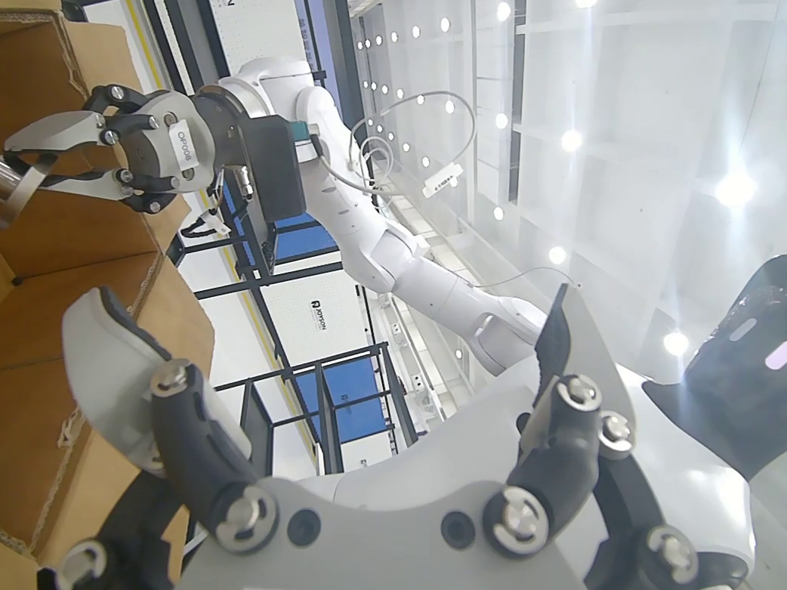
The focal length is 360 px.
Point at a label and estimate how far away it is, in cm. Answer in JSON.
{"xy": [181, 140], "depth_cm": 26.8}
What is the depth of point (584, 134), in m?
4.657
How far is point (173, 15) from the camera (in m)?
0.703
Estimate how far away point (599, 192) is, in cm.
475.6
